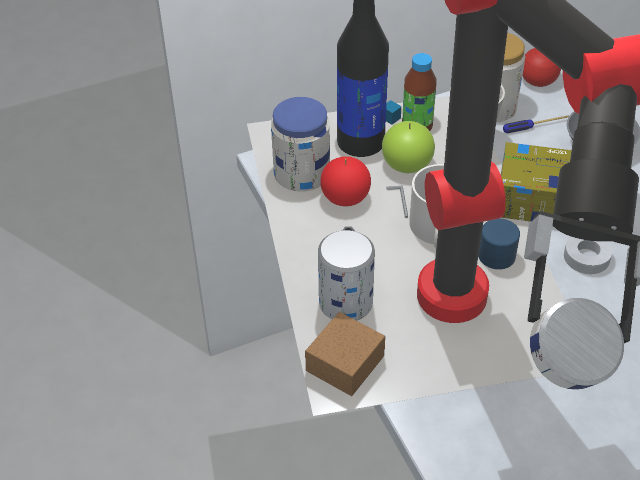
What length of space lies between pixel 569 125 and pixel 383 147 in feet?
0.992

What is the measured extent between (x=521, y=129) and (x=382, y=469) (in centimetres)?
95.9

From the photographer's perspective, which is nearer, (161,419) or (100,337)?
(161,419)

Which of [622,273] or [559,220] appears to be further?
[622,273]

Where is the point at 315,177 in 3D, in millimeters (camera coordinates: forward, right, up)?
(1564, -7, 93)

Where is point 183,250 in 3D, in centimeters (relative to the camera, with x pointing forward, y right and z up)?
(277.3, -36.2, -2.8)

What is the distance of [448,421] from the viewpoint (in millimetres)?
1302

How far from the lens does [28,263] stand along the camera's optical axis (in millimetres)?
2749

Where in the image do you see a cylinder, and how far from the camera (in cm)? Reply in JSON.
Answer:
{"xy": [499, 243], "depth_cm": 143.7}

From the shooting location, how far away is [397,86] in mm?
2171

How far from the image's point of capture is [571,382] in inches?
38.83

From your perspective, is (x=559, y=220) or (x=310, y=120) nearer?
(x=559, y=220)

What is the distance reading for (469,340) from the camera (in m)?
1.388

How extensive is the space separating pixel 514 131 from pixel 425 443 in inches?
23.67

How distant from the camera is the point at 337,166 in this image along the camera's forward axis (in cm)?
152.3

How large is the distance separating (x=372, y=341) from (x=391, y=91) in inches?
37.47

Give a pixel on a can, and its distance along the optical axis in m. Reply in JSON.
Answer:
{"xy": [346, 274], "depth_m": 1.335}

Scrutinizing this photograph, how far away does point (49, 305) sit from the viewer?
2.649 meters

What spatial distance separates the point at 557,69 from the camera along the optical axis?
171.4cm
